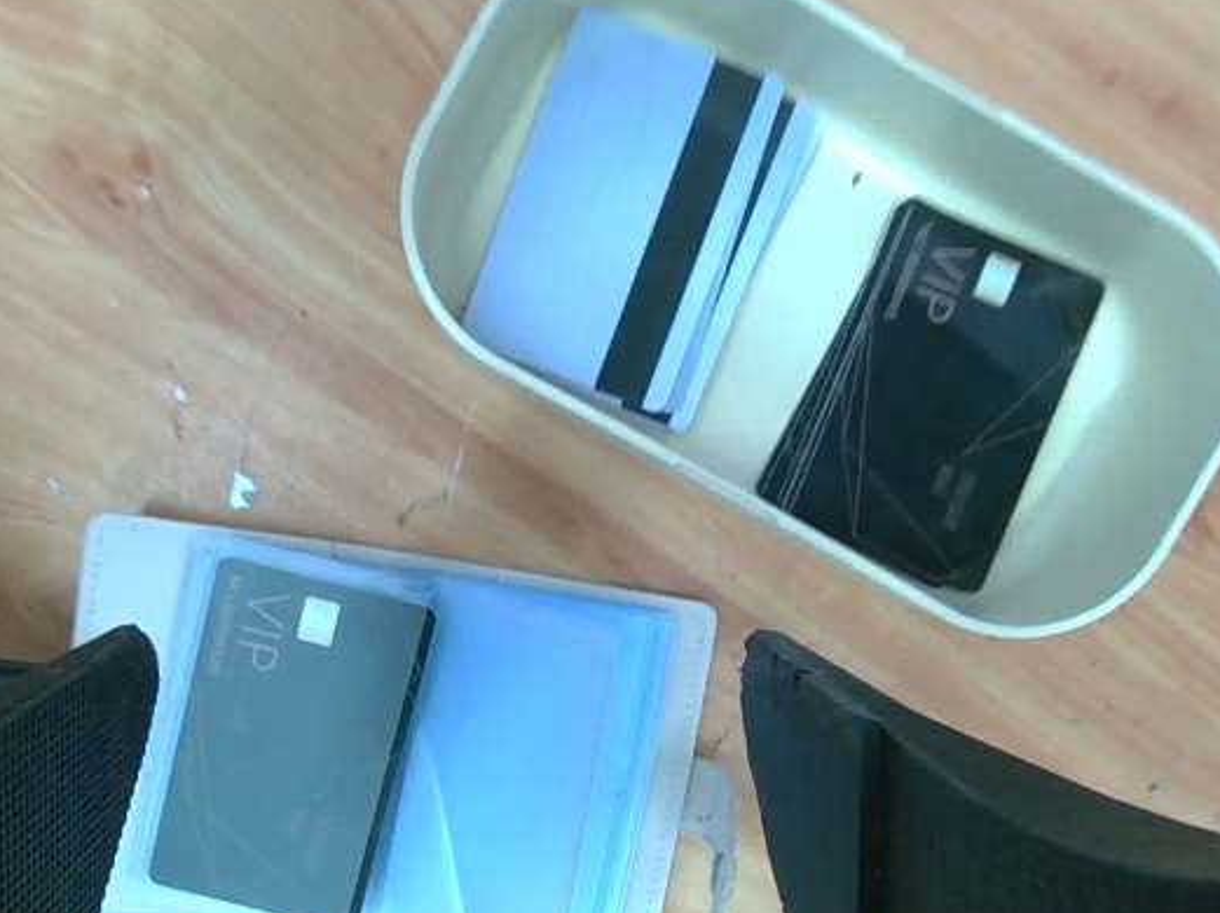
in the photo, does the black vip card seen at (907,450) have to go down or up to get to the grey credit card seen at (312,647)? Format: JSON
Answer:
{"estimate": "down"}
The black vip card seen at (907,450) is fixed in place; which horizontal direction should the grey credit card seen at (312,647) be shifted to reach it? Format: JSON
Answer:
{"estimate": "right"}
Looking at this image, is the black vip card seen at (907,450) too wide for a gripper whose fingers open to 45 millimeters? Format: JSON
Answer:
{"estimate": true}
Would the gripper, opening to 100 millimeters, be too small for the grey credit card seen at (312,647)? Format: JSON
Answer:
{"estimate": false}
